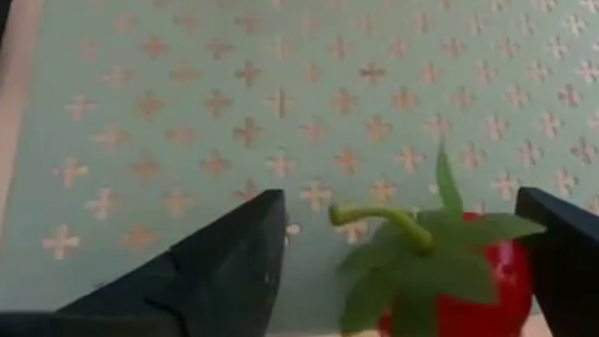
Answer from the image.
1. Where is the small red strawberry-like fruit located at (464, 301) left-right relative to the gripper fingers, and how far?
Right: 0.3 in.
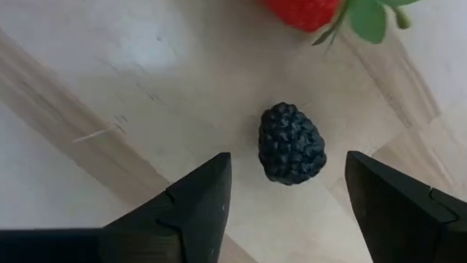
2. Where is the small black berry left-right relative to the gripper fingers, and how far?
Left: 0.1 in.
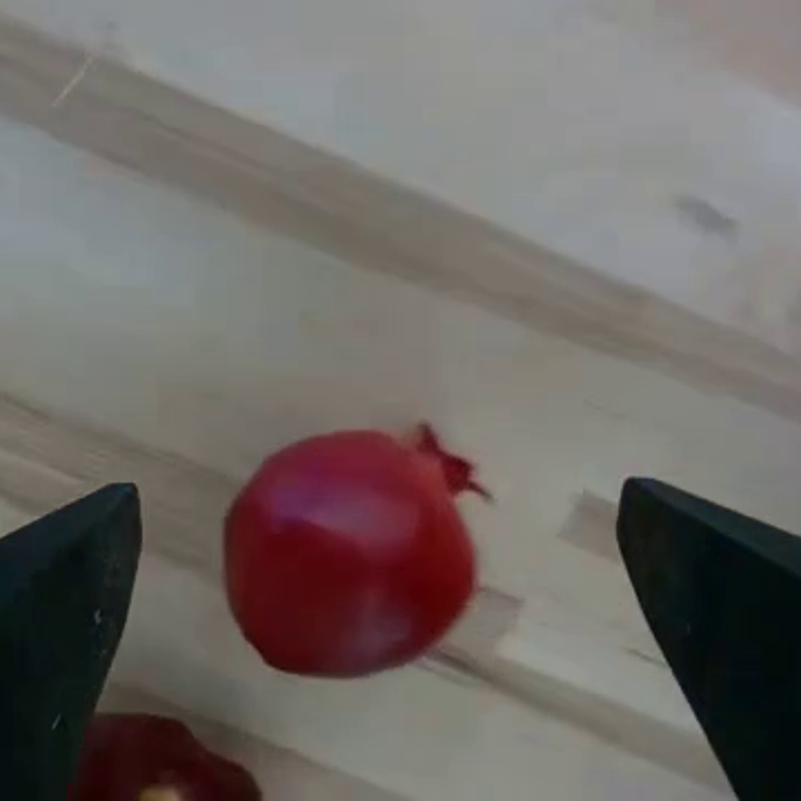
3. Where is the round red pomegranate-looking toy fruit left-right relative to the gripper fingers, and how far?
Left: 0.3 in.
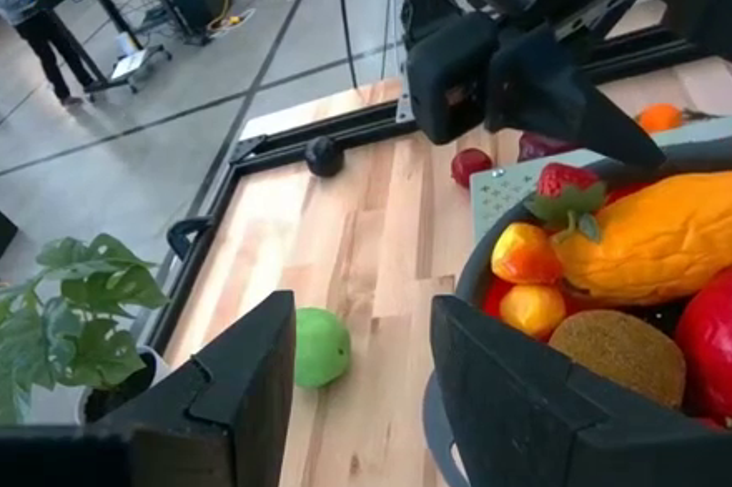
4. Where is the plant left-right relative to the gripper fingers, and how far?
Left: 8.4 in.
